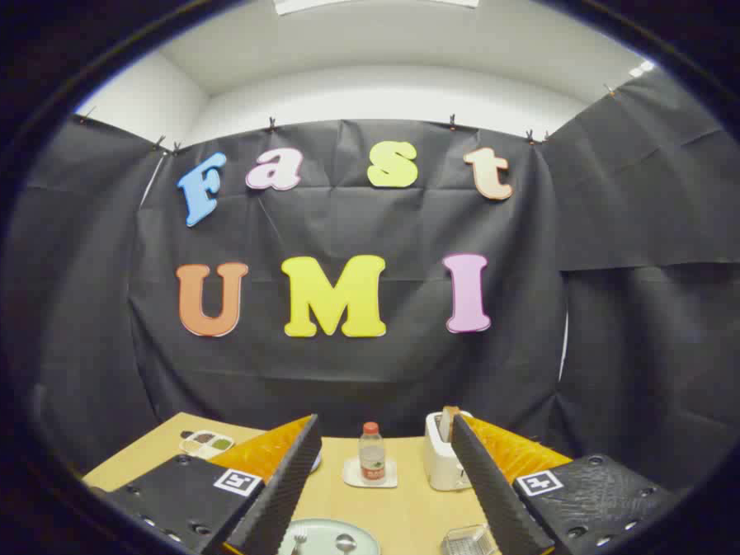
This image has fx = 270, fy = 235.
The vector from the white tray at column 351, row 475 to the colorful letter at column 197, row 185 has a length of 135.2 cm.
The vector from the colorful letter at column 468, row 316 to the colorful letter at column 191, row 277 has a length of 106.3 cm.
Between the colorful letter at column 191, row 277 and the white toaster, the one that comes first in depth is the white toaster.
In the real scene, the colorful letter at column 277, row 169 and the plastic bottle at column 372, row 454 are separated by 113.0 cm, point to point.
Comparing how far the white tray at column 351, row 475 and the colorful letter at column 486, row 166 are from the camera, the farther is the colorful letter.
